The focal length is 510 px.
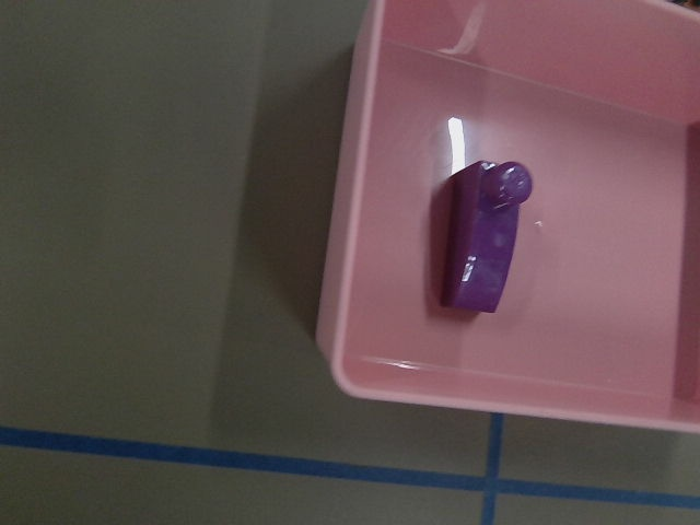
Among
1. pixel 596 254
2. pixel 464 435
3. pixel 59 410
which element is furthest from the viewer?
pixel 596 254

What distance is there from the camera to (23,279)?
0.294m

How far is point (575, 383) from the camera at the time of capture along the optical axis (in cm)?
37.4

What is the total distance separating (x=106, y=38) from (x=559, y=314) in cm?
35.7

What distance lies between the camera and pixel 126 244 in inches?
12.15

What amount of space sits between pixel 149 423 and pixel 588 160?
0.360m

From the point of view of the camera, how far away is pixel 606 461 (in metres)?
0.376

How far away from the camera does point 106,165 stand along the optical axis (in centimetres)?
30.9

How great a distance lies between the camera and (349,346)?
336 millimetres

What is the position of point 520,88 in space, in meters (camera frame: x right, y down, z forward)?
(0.127, -0.133, 0.380)

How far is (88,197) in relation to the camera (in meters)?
0.305

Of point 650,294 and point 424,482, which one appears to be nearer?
point 424,482

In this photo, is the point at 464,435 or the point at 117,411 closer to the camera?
the point at 117,411

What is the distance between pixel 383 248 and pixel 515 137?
0.133m

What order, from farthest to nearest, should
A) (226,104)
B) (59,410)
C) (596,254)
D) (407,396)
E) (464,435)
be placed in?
(596,254)
(464,435)
(226,104)
(59,410)
(407,396)

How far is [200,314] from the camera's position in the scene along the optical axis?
31.6 centimetres

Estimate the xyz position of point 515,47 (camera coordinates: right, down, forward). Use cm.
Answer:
(11.4, -15.0, 35.1)

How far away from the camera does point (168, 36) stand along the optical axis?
324 millimetres

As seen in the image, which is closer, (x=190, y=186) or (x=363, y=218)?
(x=190, y=186)

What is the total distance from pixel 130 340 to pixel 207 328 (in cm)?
4.5

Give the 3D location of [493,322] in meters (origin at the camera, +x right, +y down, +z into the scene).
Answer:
(0.102, 0.040, 0.361)

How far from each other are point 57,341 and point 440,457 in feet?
0.828

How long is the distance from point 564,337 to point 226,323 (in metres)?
0.242
